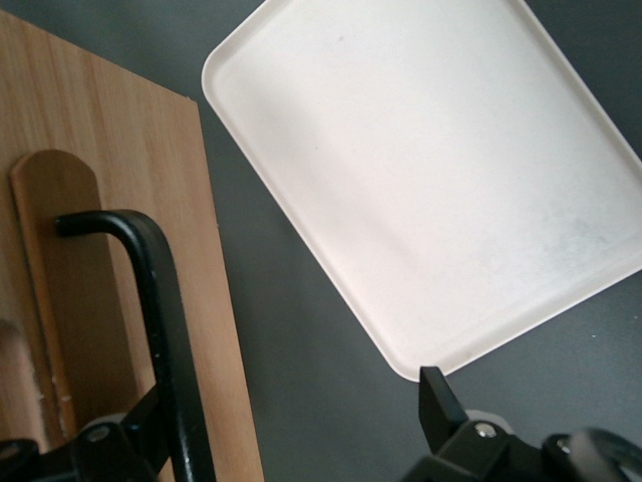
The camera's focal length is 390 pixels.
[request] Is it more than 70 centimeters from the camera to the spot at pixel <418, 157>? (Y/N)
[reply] N
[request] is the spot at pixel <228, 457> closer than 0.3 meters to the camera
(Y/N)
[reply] Y
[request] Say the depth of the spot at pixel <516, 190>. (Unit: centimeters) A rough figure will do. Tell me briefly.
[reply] From where the picture was taken, the spot at pixel <516, 190> is about 34 centimeters away.
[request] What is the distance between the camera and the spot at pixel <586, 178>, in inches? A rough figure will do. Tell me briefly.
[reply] The distance between the lens and the spot at pixel <586, 178> is 13 inches.
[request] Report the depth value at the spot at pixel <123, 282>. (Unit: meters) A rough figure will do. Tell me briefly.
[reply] Measured from the camera, the spot at pixel <123, 282> is 0.15 meters away.
